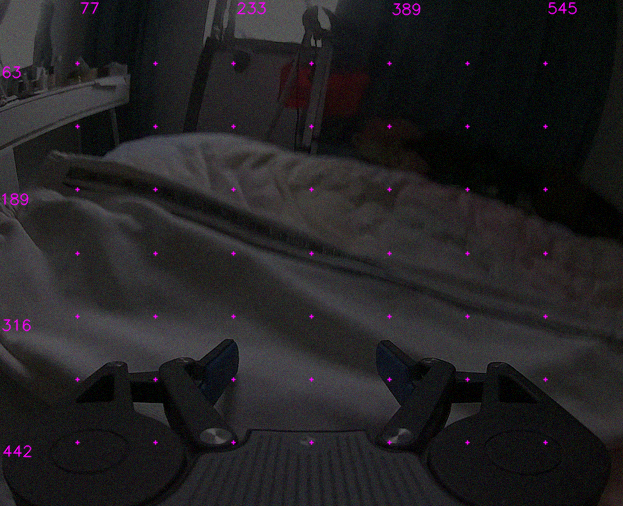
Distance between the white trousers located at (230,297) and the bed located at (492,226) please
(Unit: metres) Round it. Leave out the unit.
0.5
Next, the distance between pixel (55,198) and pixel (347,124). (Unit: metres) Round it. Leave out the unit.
1.4
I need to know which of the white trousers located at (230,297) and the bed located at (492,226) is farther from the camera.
bed
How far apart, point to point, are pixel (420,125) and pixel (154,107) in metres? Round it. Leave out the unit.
1.5
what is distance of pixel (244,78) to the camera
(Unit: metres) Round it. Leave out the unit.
1.5
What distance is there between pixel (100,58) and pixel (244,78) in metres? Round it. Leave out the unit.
1.0
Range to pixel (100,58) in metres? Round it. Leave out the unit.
1.3
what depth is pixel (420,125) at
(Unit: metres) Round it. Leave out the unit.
1.4
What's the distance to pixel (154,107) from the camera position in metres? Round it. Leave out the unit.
1.6
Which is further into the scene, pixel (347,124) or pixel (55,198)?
pixel (347,124)
